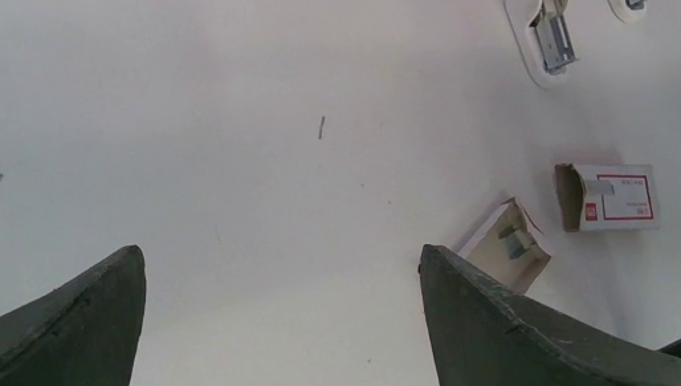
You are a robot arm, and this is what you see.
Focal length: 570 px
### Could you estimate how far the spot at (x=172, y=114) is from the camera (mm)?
About 244mm.

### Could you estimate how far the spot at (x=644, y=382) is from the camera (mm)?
About 65mm.

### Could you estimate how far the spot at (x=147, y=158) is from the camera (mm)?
About 234mm.

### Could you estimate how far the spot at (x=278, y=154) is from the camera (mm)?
About 263mm.

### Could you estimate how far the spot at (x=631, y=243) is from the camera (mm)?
About 359mm.

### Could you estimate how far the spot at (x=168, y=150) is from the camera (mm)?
About 239mm.

